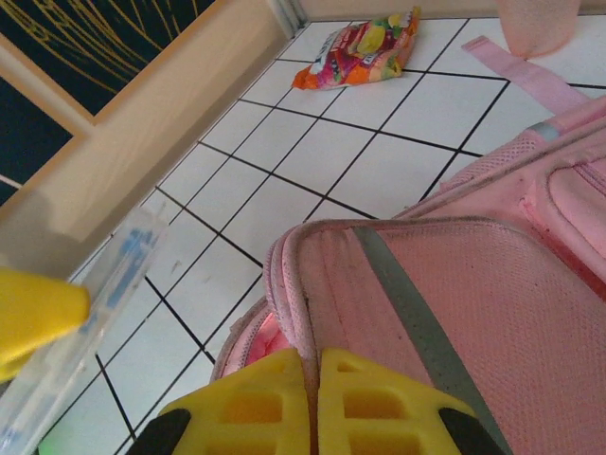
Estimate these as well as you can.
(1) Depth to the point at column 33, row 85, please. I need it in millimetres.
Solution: Its depth is about 523 millimetres.
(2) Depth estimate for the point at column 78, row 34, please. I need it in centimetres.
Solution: The point at column 78, row 34 sits about 53.4 centimetres away.
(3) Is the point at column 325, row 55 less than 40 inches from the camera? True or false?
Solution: true
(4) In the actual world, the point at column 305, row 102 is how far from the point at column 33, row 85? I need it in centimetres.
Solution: 38.4 centimetres or so.
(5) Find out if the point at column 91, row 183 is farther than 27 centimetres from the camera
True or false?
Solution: true
